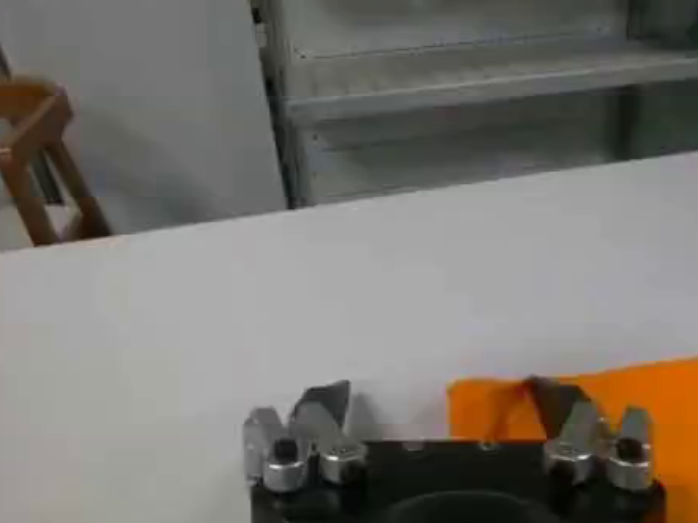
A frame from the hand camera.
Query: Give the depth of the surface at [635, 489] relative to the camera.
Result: 12.2 cm
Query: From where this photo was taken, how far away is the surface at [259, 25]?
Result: 82.4 cm
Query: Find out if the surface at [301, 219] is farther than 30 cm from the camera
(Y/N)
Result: Y
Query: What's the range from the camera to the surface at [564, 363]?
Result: 23.3 cm
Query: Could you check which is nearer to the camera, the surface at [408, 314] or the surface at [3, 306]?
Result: the surface at [408, 314]
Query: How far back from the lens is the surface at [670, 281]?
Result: 27.6 cm
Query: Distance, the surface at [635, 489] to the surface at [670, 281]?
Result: 19.4 cm
